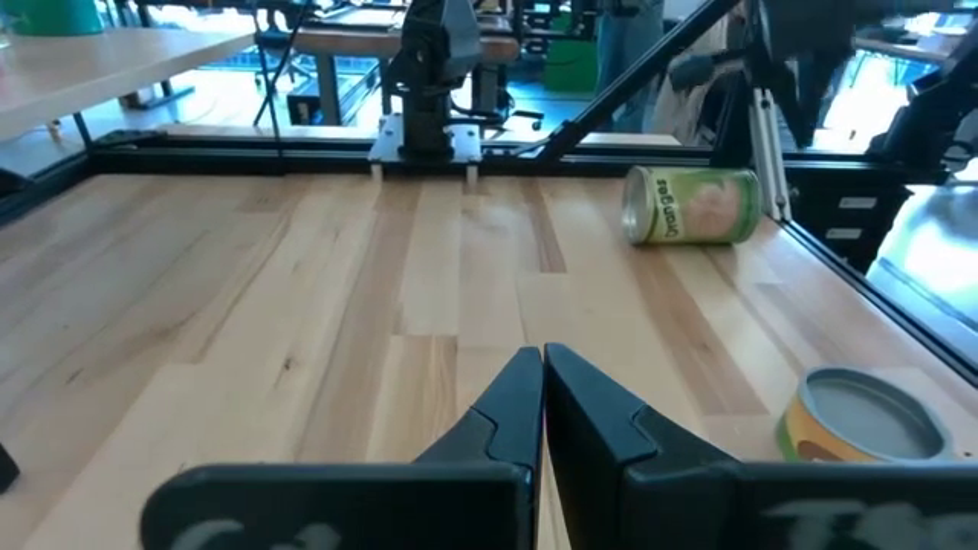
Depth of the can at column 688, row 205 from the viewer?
41.0 cm
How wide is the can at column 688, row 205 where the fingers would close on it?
6.2 cm
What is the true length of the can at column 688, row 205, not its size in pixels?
11.5 cm
